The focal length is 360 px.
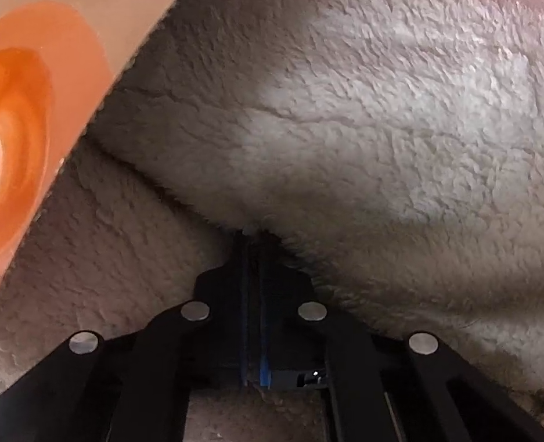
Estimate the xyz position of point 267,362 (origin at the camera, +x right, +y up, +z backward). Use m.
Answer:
(-0.001, -0.034, -0.080)

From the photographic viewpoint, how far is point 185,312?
0.287 ft

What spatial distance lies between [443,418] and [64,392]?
0.253 ft

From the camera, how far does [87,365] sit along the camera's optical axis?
68 millimetres

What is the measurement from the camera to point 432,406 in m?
0.063

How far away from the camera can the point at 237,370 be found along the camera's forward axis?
8.0 cm

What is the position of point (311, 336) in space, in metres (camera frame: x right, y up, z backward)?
(0.010, -0.029, -0.085)

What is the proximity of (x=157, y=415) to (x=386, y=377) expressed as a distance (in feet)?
0.173

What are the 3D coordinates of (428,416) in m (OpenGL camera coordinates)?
(0.033, -0.043, -0.063)

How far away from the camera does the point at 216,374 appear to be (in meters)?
0.080

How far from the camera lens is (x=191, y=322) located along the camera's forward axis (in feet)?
0.279

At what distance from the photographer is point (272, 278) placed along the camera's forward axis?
10.1 cm

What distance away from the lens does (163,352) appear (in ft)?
0.246

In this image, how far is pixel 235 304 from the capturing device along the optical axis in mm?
93
